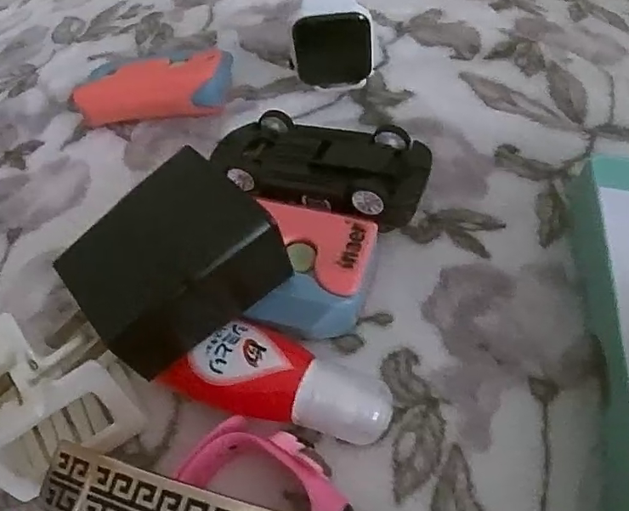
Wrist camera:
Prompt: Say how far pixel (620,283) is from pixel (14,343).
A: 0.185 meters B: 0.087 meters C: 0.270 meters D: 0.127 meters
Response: A

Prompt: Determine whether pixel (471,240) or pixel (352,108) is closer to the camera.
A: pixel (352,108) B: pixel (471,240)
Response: B

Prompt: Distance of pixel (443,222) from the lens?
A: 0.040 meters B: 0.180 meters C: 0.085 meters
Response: B

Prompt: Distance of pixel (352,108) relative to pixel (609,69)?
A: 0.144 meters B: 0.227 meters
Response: A

